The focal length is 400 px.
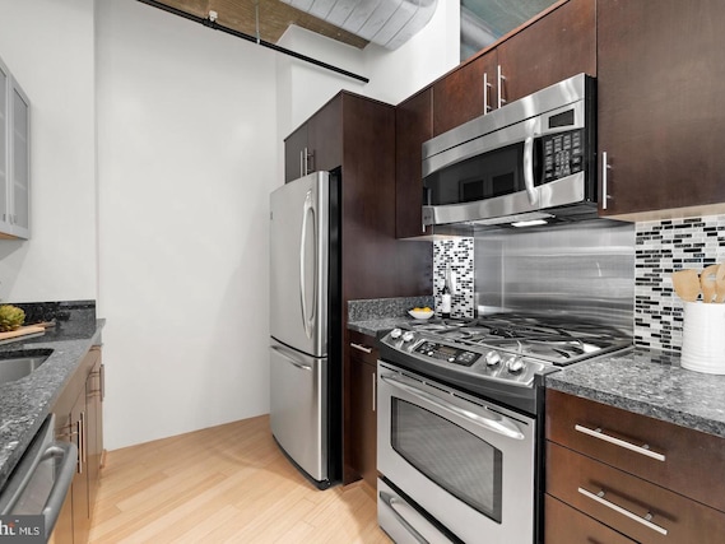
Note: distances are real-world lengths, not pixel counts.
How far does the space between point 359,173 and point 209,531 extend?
2.06m

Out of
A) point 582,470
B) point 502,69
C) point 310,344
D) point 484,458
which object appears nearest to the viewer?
point 582,470

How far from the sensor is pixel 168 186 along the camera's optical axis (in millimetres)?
3070

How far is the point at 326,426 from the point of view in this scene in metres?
2.33

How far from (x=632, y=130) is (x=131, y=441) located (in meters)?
3.50

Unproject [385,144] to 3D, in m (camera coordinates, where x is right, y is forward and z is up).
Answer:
(0.14, 2.48, 0.80)

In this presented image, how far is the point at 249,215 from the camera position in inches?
134

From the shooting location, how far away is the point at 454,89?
6.65 ft

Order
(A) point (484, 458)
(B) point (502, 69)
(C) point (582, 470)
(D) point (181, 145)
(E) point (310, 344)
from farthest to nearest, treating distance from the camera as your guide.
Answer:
(D) point (181, 145) > (E) point (310, 344) > (B) point (502, 69) > (A) point (484, 458) > (C) point (582, 470)

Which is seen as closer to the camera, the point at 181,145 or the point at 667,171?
the point at 667,171

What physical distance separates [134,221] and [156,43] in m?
1.35

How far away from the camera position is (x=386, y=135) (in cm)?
249

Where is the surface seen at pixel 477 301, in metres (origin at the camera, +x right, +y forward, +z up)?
(0.70, 2.43, -0.18)

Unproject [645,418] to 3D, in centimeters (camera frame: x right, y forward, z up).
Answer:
(72, 101, -37)

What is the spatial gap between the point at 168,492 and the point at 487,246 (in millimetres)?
2367

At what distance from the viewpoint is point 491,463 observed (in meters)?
1.39

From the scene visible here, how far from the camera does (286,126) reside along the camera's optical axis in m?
3.36

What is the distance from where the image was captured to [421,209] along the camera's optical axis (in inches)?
90.6

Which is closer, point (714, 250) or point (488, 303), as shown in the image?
point (714, 250)

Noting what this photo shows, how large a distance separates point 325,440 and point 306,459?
210 mm

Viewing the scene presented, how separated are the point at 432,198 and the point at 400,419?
1152mm

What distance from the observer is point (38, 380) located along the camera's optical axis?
122 centimetres

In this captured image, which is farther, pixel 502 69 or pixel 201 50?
pixel 201 50
